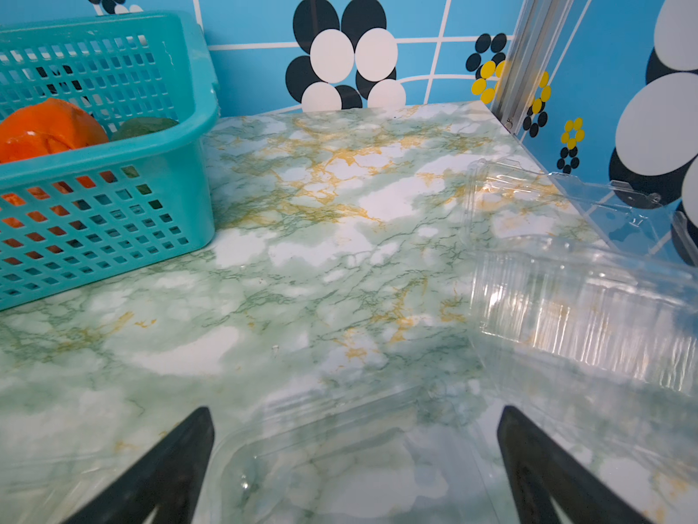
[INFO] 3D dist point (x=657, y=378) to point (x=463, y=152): 25 centimetres
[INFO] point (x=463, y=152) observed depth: 34 centimetres
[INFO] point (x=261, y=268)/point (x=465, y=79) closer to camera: point (x=261, y=268)
